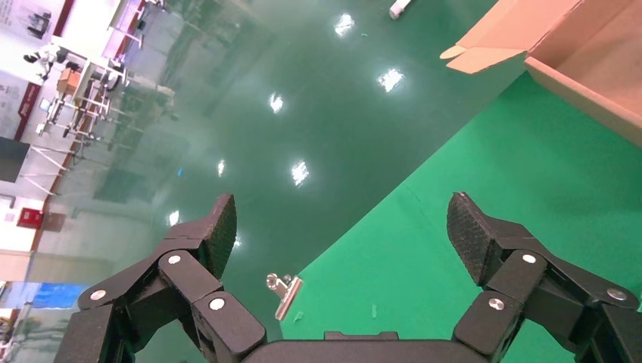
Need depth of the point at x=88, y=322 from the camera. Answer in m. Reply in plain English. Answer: Looking through the camera, the point at x=88, y=322 is about 0.080 m away.
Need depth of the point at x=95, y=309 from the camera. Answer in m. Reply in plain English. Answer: Looking through the camera, the point at x=95, y=309 is about 0.083 m away.
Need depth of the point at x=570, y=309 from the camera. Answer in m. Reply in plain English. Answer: Looking through the camera, the point at x=570, y=309 is about 0.093 m away.
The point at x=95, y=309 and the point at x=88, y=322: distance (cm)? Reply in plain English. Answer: In the real scene, the point at x=95, y=309 and the point at x=88, y=322 are separated by 0.4 cm, point to point.
